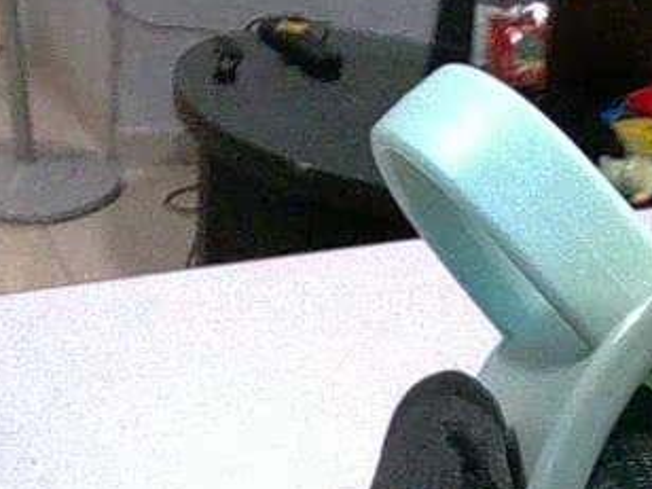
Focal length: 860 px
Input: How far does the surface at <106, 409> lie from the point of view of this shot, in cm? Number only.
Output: 32.3
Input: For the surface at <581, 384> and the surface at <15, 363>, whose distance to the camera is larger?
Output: surface at <15, 363>
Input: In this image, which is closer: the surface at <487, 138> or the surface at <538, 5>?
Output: surface at <487, 138>
